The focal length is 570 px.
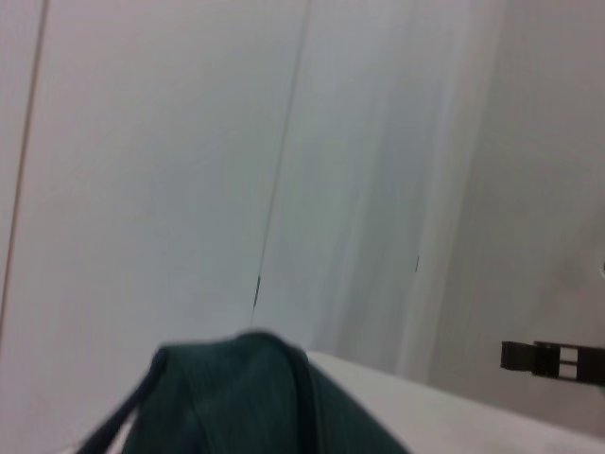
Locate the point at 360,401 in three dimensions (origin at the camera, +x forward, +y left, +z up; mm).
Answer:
(796, -88, -237)

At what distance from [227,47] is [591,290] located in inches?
46.36

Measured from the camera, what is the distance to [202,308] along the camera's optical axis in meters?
0.68

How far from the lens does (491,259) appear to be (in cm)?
151.2

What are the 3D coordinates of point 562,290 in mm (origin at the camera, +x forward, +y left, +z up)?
(1440, -659, -152)

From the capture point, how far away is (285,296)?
85.0 cm

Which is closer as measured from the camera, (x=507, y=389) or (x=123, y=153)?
(x=123, y=153)

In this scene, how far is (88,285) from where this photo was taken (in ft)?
1.72

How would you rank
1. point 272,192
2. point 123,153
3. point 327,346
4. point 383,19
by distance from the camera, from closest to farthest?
point 123,153, point 272,192, point 383,19, point 327,346

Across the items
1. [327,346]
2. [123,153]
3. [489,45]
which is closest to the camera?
[123,153]

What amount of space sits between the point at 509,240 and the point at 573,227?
151 mm

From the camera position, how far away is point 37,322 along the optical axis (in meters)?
0.49

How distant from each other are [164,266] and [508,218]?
1122 mm

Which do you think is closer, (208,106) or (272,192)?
(208,106)

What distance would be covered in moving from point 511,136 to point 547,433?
881 millimetres

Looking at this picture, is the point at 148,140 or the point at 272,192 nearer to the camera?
the point at 148,140

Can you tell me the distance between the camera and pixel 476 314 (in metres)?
1.53

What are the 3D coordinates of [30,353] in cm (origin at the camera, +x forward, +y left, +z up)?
(49.0, 22.4, -10.4)

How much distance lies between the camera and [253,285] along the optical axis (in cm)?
76.5

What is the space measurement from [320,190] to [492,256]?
81.9 cm

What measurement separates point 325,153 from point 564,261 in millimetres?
884

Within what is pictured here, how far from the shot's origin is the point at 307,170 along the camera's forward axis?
2.649 ft

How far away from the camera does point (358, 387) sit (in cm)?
85.2
